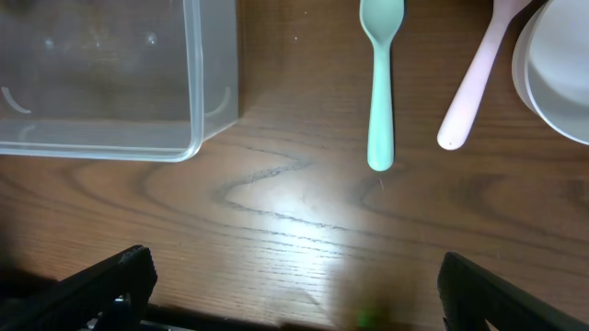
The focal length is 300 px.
> Plotting raw top-origin pixel (x, y) centers on a standard y-up chart, which point sits nearer the chart's bottom, the pink spoon at [456, 124] or the mint spoon at [379, 26]?
The mint spoon
> Using clock directions with 12 straight ahead, is the pink spoon at [456, 124] nearer 9 o'clock or 3 o'clock for someone in front of the camera facing it?
9 o'clock
> After giving the photo a quarter turn to the left, is the gripper above or below the mint spoon at [379, 26]?
Below
